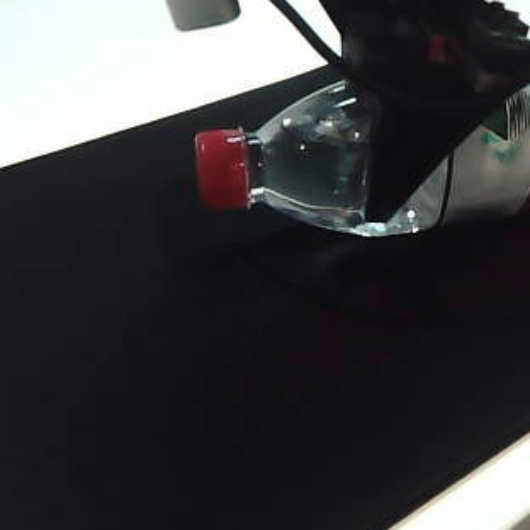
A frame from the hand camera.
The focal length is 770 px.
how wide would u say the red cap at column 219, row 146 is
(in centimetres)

2.0 cm.

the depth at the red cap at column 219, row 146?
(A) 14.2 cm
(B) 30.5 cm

(B)

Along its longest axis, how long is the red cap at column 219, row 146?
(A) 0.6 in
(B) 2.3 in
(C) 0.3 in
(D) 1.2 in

(D)

